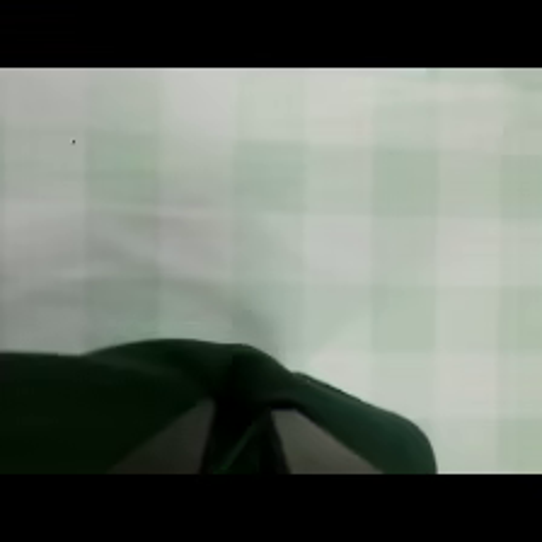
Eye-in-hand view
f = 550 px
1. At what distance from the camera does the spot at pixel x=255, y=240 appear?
About 12.1 in.
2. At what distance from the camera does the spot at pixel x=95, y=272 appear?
About 11.6 in.
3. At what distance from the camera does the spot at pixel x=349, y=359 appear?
About 12.6 in.
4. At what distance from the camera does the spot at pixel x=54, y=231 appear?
About 11.4 in.
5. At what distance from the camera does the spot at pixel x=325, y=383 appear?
About 12.5 in.
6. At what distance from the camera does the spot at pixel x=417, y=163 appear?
About 12.7 in.
